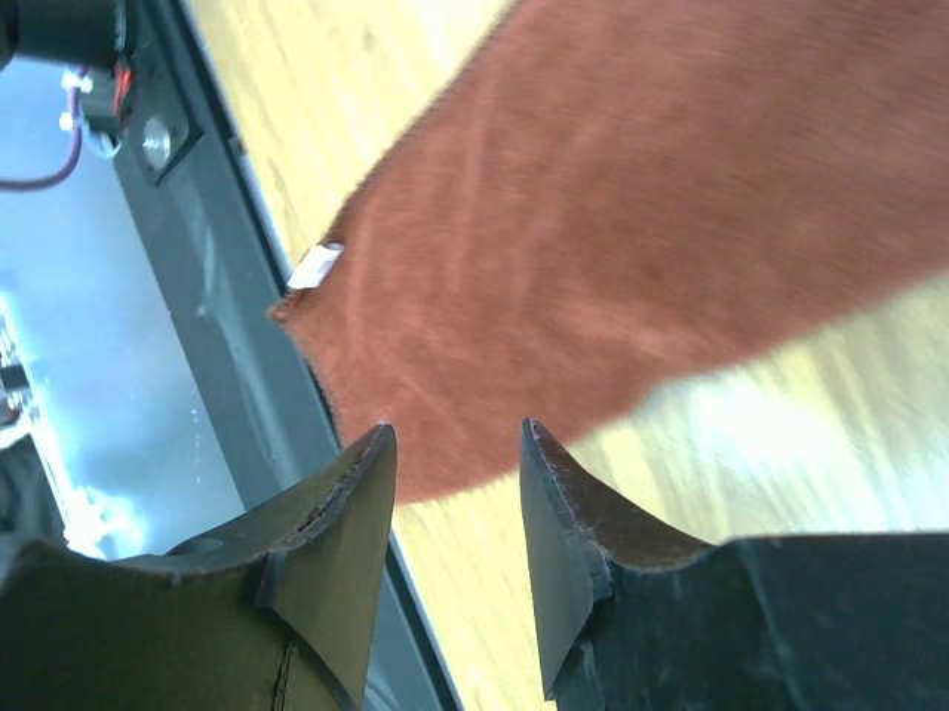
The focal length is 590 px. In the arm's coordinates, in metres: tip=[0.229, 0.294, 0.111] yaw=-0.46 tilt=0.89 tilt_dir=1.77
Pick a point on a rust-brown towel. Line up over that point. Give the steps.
Rust-brown towel: pixel (650, 188)
Where the gripper would land: (596, 375)
Error right in the picture ≈ 0.019 m
Error up in the picture ≈ 0.063 m
Picture right, in the arm's axes = (cos(yaw), sin(yaw)) = (cos(-0.46), sin(-0.46)) = (0.896, -0.444)
Picture up, in the arm's axes = (-sin(yaw), cos(yaw)) = (0.444, 0.896)
Move = error right · picture right + error up · picture up = 0.019 · (0.896, -0.444) + 0.063 · (0.444, 0.896) = (0.045, 0.048) m
Target = tip + move = (0.229, 0.294) + (0.045, 0.048) = (0.274, 0.342) m
Distance to move = √(0.045² + 0.048²) = 0.066 m
Already lined up (within 0.02 m)? 0.066 ≥ 0.02, so no
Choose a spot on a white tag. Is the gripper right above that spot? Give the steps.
White tag: pixel (321, 258)
Where the gripper would land: (596, 375)
Error right in the picture ≈ -0.147 m
Error up in the picture ≈ 0.039 m
Picture right, in the arm's axes = (cos(yaw), sin(yaw)) = (cos(-0.46), sin(-0.46)) = (0.896, -0.444)
Picture up, in the arm's axes = (-sin(yaw), cos(yaw)) = (0.444, 0.896)
Move = error right · picture right + error up · picture up = -0.147 · (0.896, -0.444) + 0.039 · (0.444, 0.896) = (-0.114, 0.100) m
Target = tip + move = (0.229, 0.294) + (-0.114, 0.100) = (0.115, 0.394) m
Distance to move = √((-0.114)² + 0.100²) = 0.152 m
Lined up (within 0.02 m)? 0.152 ≥ 0.02, so no
